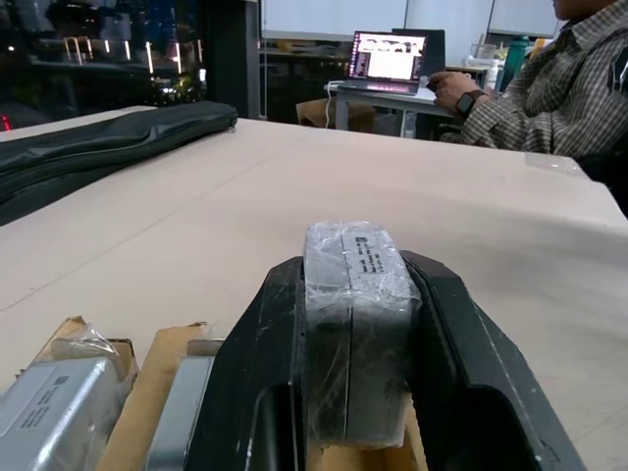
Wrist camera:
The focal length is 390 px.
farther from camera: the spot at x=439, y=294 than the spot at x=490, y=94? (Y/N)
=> N.
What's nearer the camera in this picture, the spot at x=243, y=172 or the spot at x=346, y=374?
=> spot at x=346, y=374
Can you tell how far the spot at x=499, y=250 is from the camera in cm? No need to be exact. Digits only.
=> 29
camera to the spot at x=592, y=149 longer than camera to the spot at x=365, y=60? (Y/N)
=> N.
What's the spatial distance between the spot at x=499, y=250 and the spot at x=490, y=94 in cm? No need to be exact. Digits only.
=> 67
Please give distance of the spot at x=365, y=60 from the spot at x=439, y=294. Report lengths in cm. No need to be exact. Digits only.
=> 157
